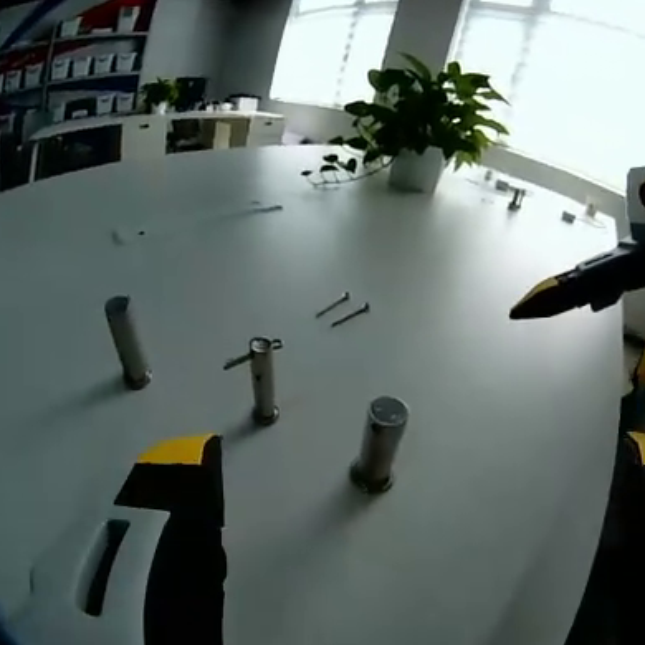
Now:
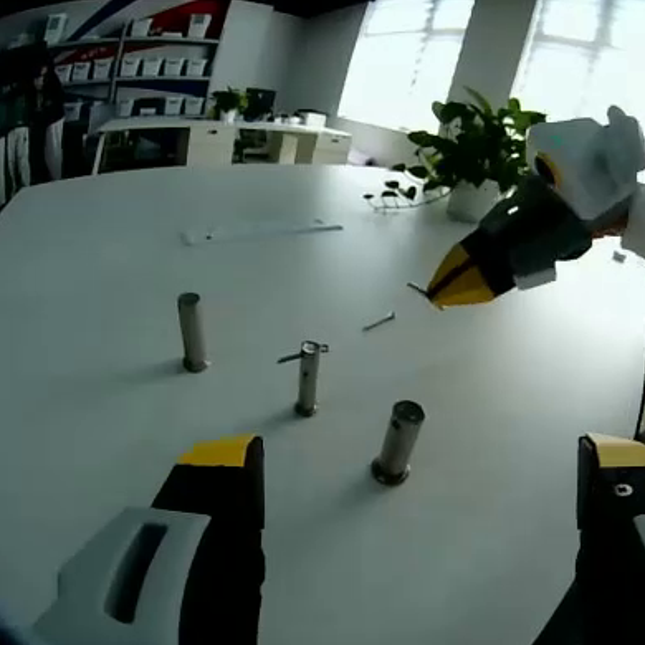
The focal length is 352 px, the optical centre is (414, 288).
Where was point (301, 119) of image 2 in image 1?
[233, 105]
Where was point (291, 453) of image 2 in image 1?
[255, 468]
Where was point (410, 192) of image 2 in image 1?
[351, 165]
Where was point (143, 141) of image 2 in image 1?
[76, 144]
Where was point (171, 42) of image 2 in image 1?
[100, 38]
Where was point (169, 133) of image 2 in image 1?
[101, 132]
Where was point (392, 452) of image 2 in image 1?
[373, 456]
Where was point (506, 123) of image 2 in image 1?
[447, 87]
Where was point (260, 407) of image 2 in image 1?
[212, 420]
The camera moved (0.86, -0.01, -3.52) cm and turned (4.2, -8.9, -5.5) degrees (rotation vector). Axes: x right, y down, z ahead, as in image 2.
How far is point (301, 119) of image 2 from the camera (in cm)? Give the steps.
In image 1: (233, 105)
Lens distortion: too large to triangulate
Estimated depth ≈ 344.8 cm
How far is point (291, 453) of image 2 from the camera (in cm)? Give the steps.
In image 1: (255, 468)
Lens distortion: too large to triangulate
Estimated depth ≈ 21.2 cm
